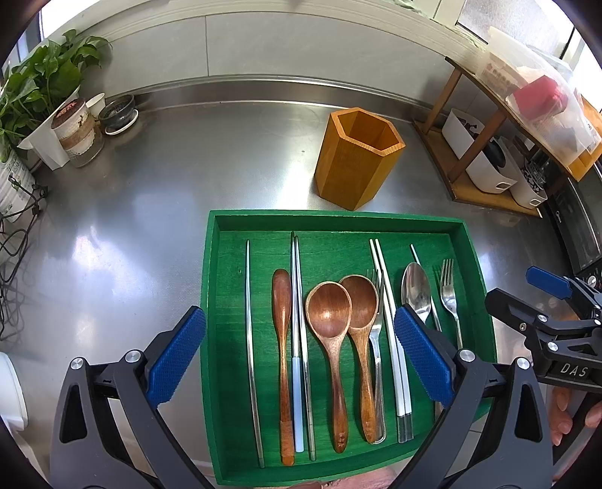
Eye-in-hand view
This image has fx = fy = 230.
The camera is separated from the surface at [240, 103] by 379 mm.
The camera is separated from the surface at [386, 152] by 208 mm.
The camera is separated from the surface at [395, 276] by 248 mm.
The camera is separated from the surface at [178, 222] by 252 mm.
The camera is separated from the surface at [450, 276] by 250 mm.
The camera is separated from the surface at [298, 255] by 241 mm.
